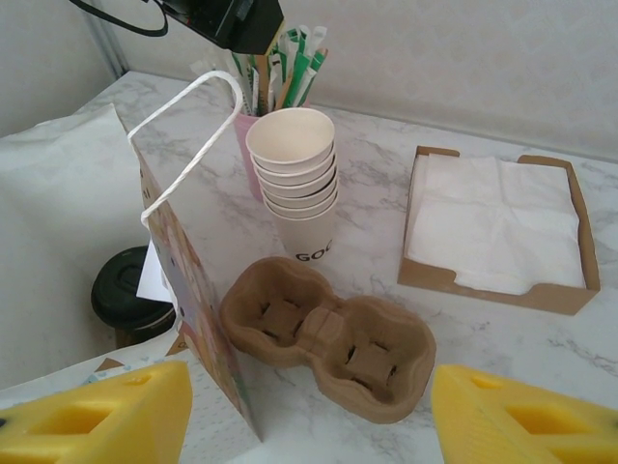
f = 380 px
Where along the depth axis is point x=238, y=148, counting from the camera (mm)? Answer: 671 mm
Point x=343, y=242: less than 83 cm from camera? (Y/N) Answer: Y
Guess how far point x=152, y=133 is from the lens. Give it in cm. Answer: 71.8 cm
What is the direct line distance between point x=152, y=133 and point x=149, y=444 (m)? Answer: 0.736 m
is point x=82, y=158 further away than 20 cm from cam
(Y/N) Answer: Y
